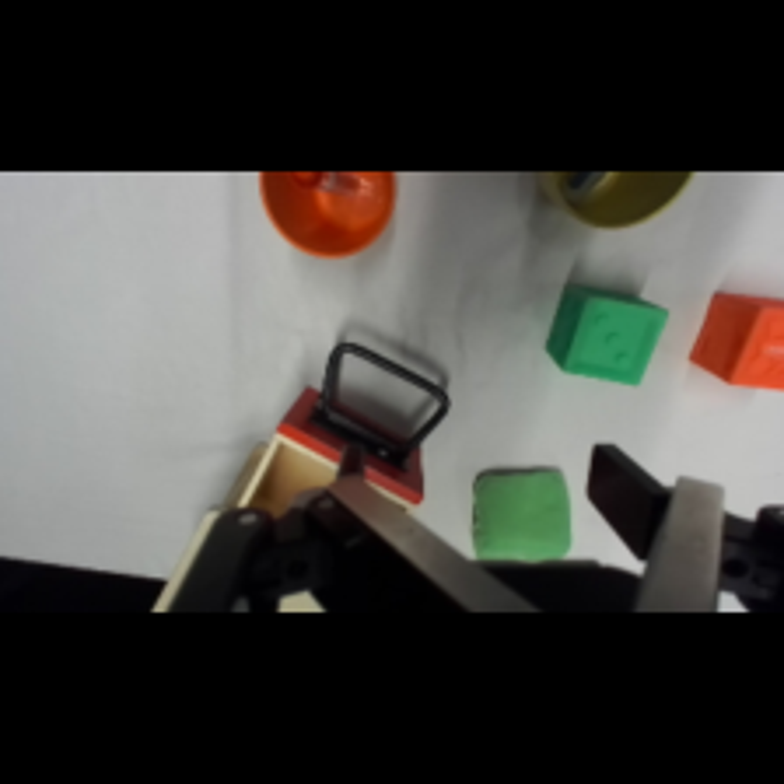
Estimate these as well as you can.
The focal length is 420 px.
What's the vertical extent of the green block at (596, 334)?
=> I'd say 49 mm.
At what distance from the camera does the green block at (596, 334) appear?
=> Depth: 291 mm.
